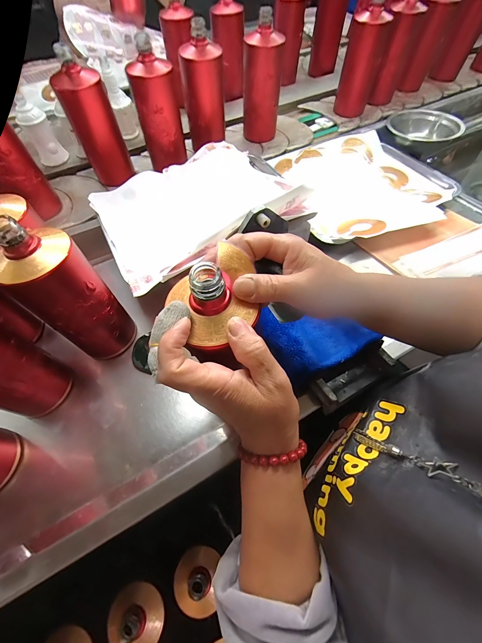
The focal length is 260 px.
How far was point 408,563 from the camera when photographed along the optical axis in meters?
0.145

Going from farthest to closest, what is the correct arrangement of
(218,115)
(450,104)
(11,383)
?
(450,104)
(218,115)
(11,383)

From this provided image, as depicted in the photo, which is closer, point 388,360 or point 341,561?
point 341,561

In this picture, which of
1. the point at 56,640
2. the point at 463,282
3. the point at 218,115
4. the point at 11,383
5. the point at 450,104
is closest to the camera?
the point at 463,282

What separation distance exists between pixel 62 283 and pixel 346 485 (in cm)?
33.6

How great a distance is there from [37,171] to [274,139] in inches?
21.00

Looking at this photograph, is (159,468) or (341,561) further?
(159,468)

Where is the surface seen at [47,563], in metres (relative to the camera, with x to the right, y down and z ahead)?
(-0.198, 0.247, 0.270)

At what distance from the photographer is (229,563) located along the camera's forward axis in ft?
0.785

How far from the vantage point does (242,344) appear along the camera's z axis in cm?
19.1

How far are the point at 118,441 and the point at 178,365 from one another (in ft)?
0.783

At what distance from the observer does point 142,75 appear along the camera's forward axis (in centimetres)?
47.1

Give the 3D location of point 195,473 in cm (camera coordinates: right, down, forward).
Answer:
(-5.3, 17.9, 31.0)

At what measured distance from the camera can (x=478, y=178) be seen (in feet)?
2.351

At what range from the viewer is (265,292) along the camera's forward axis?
20.9 cm

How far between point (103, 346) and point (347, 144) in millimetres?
696

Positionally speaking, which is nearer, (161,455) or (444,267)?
(161,455)

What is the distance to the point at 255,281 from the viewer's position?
0.691ft

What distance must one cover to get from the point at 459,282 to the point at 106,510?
443 millimetres

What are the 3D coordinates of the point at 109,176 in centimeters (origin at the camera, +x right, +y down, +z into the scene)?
(-28.4, -31.4, 57.2)

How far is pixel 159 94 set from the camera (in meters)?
0.472

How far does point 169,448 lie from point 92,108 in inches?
22.91

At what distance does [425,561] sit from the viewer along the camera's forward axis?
138mm
